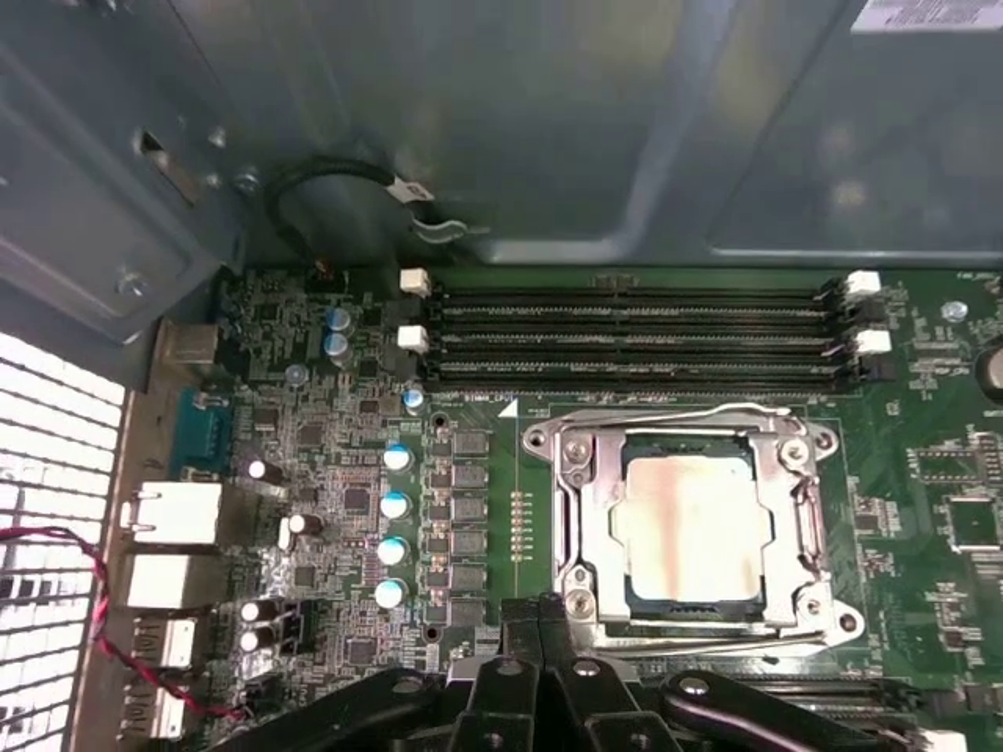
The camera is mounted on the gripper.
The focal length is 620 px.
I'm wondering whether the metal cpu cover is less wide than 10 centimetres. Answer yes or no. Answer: Yes.
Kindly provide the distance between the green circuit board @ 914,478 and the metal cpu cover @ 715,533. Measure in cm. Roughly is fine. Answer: 7
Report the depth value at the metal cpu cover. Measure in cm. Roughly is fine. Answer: 19
